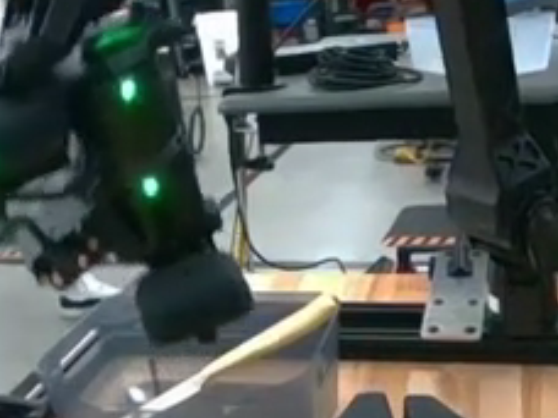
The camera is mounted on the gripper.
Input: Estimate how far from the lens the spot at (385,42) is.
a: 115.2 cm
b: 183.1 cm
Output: a
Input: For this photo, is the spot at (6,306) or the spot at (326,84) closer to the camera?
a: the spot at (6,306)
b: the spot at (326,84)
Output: b
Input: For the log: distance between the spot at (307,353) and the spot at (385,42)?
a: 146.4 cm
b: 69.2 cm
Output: b
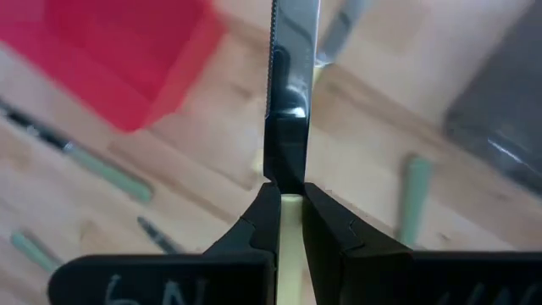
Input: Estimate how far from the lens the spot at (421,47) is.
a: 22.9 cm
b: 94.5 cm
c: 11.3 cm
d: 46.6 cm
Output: a
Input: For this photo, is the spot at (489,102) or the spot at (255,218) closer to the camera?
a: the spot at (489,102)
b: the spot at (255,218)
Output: b
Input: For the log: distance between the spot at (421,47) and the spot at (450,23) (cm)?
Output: 2.7 cm.
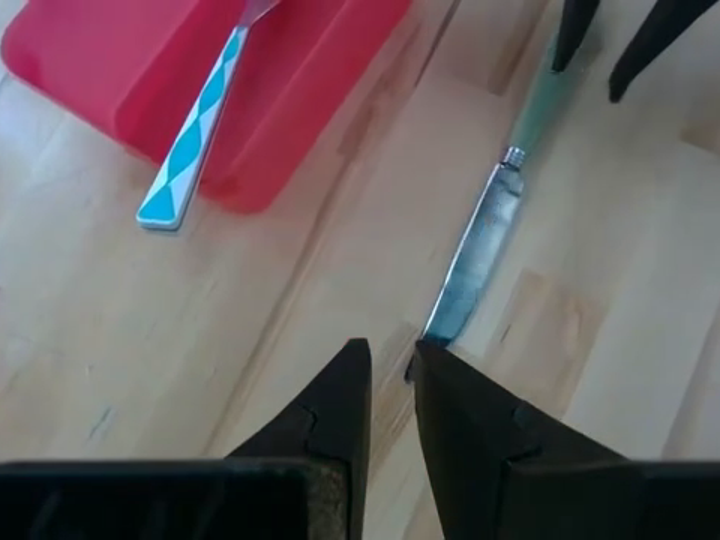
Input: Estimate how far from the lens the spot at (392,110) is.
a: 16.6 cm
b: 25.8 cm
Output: b
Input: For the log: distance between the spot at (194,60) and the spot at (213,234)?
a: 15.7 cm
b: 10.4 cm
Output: b
